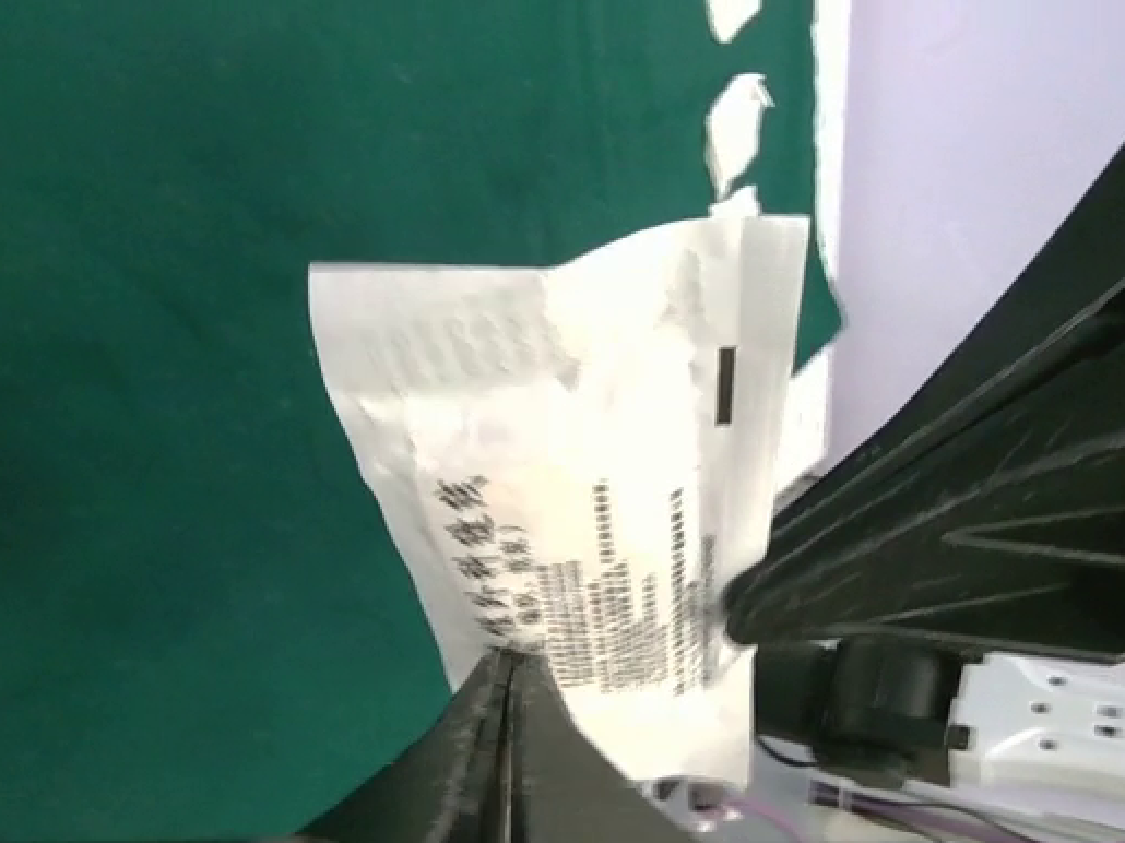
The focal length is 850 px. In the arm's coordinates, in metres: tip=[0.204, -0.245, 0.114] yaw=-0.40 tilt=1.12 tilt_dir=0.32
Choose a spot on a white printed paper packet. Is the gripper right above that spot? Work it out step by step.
White printed paper packet: pixel (564, 429)
Spot straight below the gripper: (156, 577)
Offset right in the image: about -0.022 m, after correcting for the viewing angle (in raw pixels, the point is right of the landing spot)
Offset up in the image: about 0.044 m
Image right, in the arm's axes = (cos(yaw), sin(yaw)) = (cos(-0.40), sin(-0.40)) = (0.921, -0.389)
Image up, in the arm's axes = (-sin(yaw), cos(yaw)) = (0.389, 0.921)
Move = offset right * image right + offset up * image up = -0.022 * (0.921, -0.389) + 0.044 * (0.389, 0.921) = (-0.003, 0.049) m
New position = tip + move = (0.204, -0.245) + (-0.003, 0.049) = (0.201, -0.196) m
Distance to move = sqrt((-0.003)^2 + 0.049^2) = 0.049 m
Lined up (within 0.02 m)? 0.049 >= 0.02, so no
